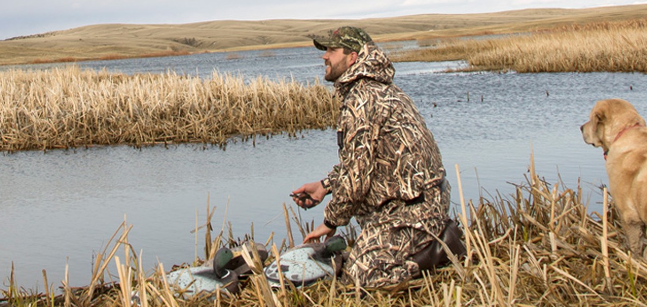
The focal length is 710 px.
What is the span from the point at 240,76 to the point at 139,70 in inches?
1331

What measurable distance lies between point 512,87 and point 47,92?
1295 cm

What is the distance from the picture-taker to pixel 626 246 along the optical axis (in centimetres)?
415

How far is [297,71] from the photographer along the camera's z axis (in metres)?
37.7

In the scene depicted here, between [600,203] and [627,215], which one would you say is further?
[600,203]

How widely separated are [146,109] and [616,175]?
1169cm

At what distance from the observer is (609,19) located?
7828cm

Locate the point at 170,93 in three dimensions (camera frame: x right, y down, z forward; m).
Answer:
(-3.09, -1.21, 14.49)

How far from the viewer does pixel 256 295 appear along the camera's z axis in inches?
152

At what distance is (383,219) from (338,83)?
77 cm

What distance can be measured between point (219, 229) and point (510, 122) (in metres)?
8.55

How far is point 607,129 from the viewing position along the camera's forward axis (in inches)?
165

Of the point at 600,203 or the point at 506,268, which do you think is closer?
the point at 506,268

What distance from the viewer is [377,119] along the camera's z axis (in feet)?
12.1

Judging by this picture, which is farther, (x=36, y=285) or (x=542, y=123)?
(x=542, y=123)

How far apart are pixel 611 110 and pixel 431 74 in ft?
83.3

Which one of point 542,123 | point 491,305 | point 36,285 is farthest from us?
point 542,123

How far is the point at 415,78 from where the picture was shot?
27818mm

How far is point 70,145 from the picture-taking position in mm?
13869

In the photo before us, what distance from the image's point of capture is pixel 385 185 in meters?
3.75

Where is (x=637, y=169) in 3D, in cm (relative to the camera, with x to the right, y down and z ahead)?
(170, 9, 379)

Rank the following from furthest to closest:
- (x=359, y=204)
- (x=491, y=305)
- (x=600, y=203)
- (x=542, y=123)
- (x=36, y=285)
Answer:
(x=542, y=123)
(x=600, y=203)
(x=36, y=285)
(x=359, y=204)
(x=491, y=305)

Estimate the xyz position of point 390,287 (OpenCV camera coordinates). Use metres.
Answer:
(0.36, 0.71, 3.76)
